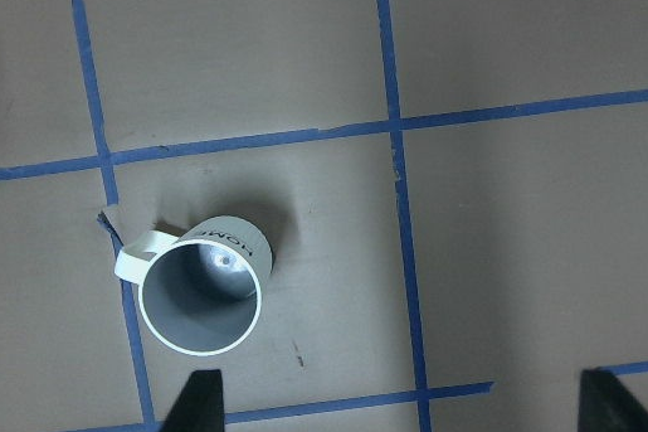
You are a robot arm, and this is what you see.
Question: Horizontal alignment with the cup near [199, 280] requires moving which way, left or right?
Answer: left

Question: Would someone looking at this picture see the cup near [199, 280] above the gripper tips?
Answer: Yes.

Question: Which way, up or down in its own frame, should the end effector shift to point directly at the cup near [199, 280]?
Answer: Go down.

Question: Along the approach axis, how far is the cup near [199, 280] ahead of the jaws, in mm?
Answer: 329 mm from the fingertips.

